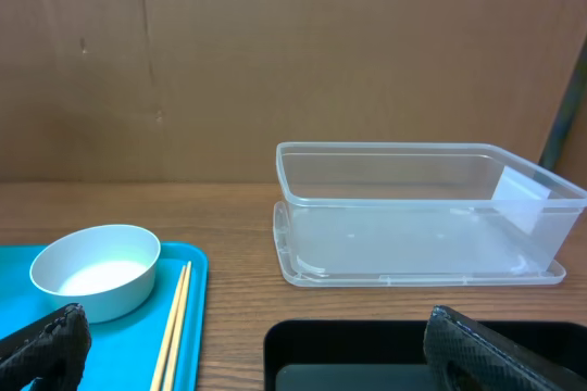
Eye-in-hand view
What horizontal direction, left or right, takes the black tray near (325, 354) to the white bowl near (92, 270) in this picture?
Left
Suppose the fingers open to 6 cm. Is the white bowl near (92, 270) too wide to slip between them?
Yes
